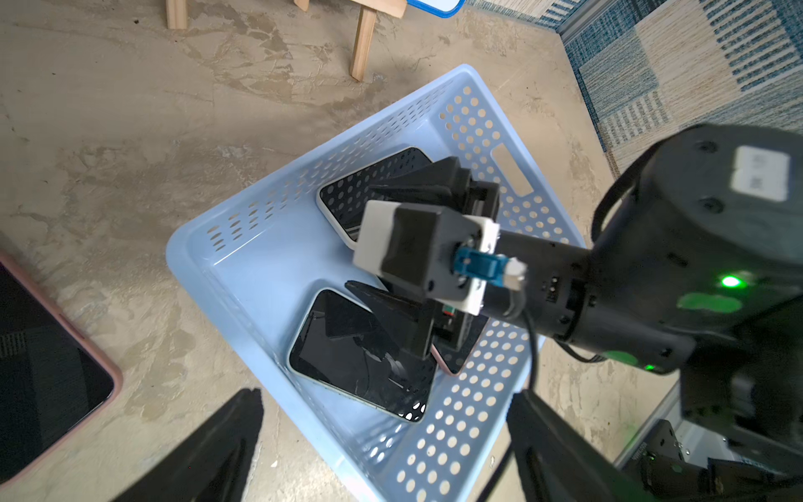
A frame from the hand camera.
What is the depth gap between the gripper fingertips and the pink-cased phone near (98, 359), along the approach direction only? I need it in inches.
2.7 inches
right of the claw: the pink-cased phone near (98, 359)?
No
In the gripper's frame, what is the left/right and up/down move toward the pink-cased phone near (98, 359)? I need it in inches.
Left: 7.5 inches / down: 2.3 inches
